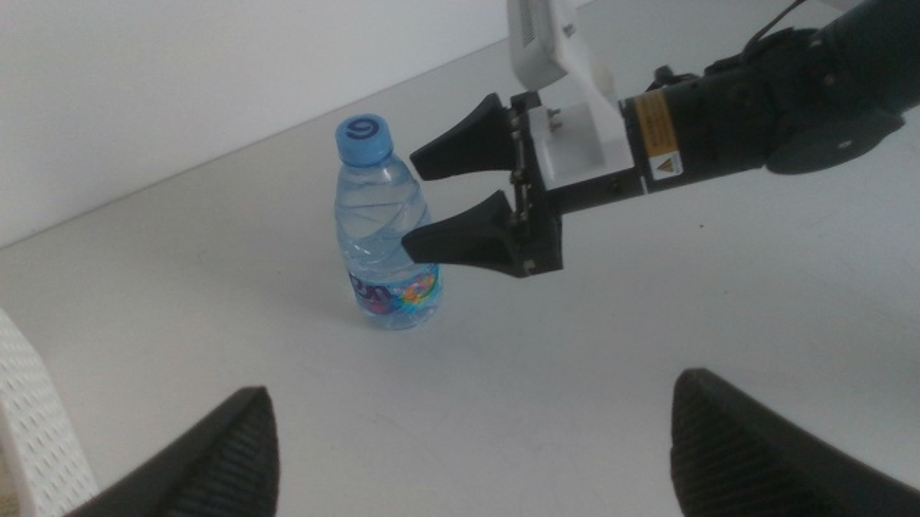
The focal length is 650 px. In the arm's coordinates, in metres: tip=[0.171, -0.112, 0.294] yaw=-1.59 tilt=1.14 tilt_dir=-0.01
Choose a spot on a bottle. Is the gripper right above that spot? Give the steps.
Bottle: pixel (384, 229)
Where the gripper would land: below the picture
Gap right in the picture ~ -0.059 m
Gap up in the picture ~ 0.246 m
Picture right, in the arm's axes = (cos(yaw), sin(yaw)) = (cos(-1.59), sin(-1.59)) = (-0.019, -1.000)
Picture up, in the arm's axes = (-sin(yaw), cos(yaw)) = (1.000, -0.019)
Move = gap right * picture right + gap up * picture up = -0.059 * (-0.019, -1.000) + 0.246 * (1.000, -0.019) = (0.247, 0.054) m
Goal = tip + move = (0.171, -0.112) + (0.247, 0.054) = (0.418, -0.058) m
Distance to move = sqrt(0.247**2 + 0.054**2) = 0.253 m
Lined up (within 0.02 m)? 0.253 >= 0.02, so no
